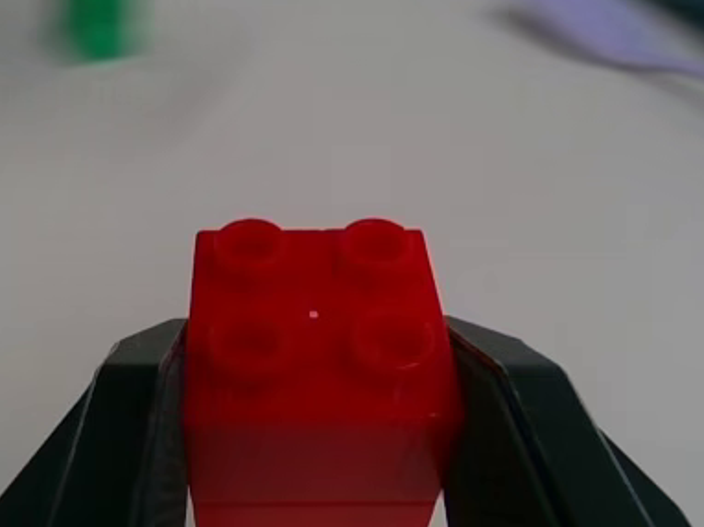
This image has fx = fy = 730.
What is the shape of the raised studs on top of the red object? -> The raised studs are round.
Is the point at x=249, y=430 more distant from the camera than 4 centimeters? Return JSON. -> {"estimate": true}
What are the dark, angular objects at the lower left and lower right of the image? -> Gripper fingers
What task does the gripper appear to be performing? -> Grasping a toy building block
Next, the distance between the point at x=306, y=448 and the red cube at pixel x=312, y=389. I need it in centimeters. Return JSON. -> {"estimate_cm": 0.7}
